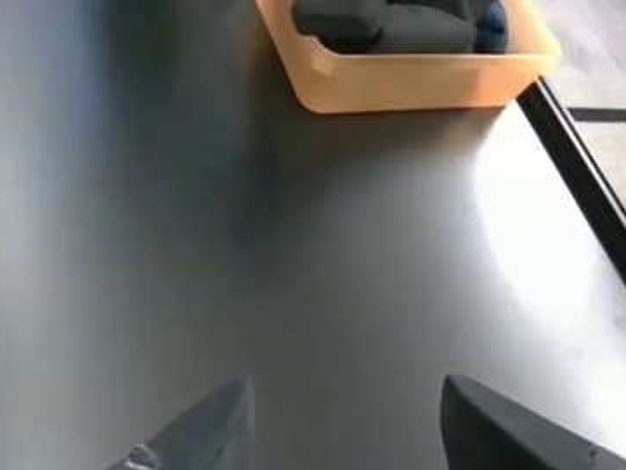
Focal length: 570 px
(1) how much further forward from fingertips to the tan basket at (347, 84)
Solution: 15.5 inches ahead.
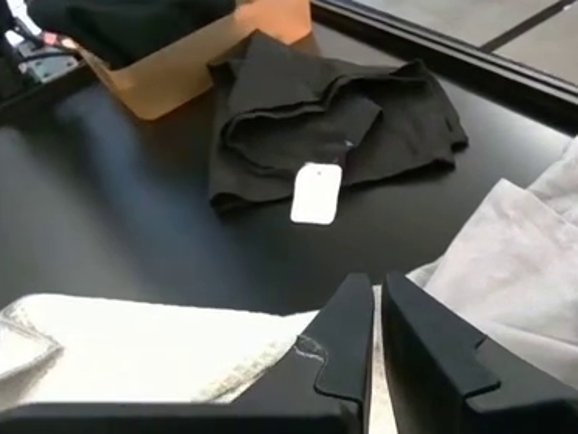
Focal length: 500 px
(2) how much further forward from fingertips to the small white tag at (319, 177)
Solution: 11.5 inches ahead.
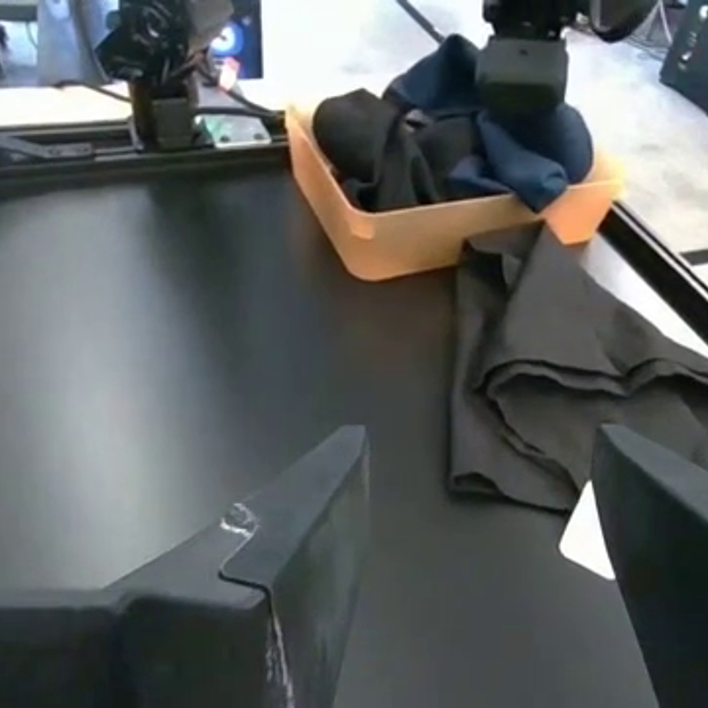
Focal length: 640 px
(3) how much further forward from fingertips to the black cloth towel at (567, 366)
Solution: 11.4 inches ahead.
